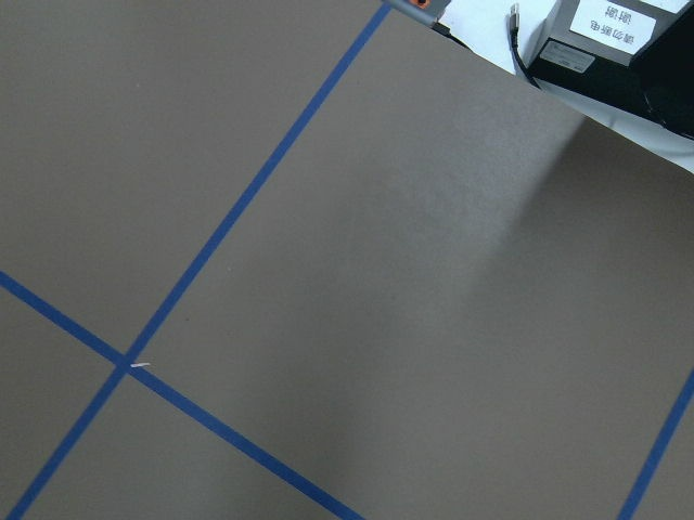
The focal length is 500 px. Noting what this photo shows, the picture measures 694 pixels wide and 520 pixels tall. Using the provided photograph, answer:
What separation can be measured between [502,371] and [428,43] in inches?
11.98

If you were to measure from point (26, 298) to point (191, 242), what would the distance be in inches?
5.68

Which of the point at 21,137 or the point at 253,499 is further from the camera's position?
the point at 21,137

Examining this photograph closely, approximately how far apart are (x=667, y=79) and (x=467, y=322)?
0.906ft

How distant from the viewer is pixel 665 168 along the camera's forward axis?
0.449 meters

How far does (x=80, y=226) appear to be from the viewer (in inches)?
17.07

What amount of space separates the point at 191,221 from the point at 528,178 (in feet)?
0.981

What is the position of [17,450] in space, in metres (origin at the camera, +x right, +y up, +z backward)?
(-0.263, -0.153, -0.397)

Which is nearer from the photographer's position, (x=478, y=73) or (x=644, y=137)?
(x=478, y=73)

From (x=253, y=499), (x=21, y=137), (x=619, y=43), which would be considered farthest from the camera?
(x=619, y=43)

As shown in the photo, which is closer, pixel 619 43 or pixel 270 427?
pixel 270 427

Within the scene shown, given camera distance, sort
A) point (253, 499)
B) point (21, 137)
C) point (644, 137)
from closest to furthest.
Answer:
point (253, 499) → point (21, 137) → point (644, 137)

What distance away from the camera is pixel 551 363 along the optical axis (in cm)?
41.4

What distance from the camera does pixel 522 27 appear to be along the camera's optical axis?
57.6 cm

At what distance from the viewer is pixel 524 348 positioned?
0.417m

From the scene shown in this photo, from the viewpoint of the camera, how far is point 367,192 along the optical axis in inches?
17.39

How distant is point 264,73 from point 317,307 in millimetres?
223

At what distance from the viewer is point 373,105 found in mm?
458

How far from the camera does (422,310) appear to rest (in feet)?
1.384

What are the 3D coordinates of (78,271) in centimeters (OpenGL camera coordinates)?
(-22.9, -1.1, -42.6)

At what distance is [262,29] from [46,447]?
407mm

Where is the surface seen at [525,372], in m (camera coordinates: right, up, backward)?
(0.146, -0.094, -0.413)

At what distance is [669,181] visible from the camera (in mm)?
446
